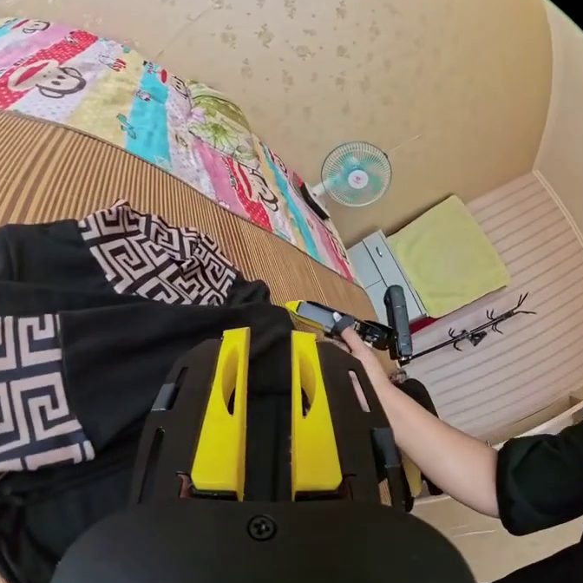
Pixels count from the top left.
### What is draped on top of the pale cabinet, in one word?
Towel

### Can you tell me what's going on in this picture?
In a bedroom, a yellow-jawed gripper is over a black garment with a geometric pattern on a bed, while a person's arm reaches in holding another device, with a fan and a cabinet in the background.

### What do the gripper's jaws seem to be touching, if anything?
Black fabric of a garment

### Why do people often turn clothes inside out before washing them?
It helps protect the colours and prints on the outside from fading and wear.

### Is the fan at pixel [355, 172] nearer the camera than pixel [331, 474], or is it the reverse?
pixel [331, 474]

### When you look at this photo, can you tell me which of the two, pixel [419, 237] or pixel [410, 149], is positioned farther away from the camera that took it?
pixel [419, 237]

